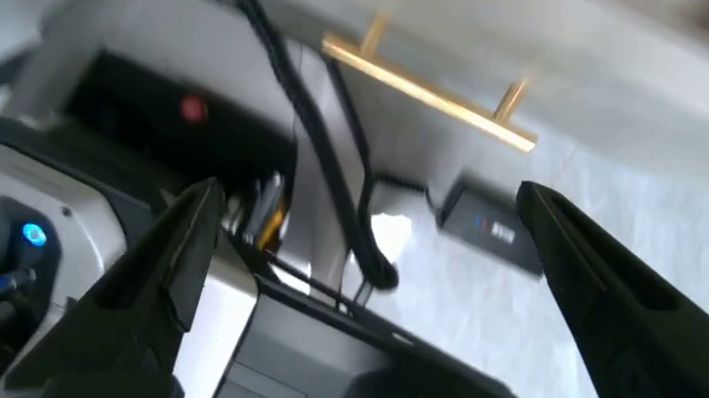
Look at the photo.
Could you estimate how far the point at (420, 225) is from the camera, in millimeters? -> 774 mm
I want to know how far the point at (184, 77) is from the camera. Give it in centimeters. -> 45.8 cm
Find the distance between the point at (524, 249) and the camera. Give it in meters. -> 0.735 m
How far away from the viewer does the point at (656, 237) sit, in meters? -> 0.705 m
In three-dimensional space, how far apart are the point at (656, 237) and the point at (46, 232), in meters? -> 0.875 m
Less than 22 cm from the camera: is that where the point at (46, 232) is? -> no
